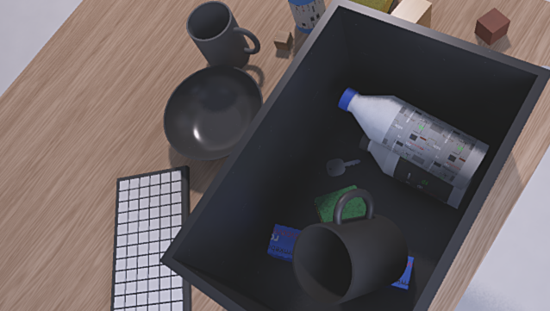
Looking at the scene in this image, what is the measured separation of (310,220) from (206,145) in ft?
0.74

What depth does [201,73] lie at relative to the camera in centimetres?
82.6

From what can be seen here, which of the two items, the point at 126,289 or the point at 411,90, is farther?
the point at 126,289

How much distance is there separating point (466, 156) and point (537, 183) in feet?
3.12

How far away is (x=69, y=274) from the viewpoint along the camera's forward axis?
795 millimetres

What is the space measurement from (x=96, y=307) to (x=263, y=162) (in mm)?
383

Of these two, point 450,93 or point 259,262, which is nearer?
point 450,93

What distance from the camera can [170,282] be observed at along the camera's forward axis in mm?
730

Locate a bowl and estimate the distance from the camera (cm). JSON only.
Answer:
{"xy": [211, 112], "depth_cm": 83.8}

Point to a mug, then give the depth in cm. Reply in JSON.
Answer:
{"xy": [332, 258], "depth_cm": 59.3}

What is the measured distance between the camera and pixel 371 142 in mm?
699

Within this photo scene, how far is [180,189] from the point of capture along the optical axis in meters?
0.78

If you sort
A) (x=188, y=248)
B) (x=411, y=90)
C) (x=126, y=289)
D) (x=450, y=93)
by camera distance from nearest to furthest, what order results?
1. (x=188, y=248)
2. (x=450, y=93)
3. (x=411, y=90)
4. (x=126, y=289)

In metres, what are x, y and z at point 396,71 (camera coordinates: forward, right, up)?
(0.655, 0.166, 0.114)

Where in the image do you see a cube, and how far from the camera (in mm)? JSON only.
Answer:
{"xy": [283, 40], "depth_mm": 832}

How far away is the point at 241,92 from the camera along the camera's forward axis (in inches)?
32.52

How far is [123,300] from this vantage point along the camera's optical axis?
0.74m

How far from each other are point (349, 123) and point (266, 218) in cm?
20.3

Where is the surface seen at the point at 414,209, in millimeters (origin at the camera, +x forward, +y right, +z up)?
(692, 200, -78)

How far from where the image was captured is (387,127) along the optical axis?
602mm

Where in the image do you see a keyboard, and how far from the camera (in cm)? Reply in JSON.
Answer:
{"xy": [139, 274], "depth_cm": 74.6}
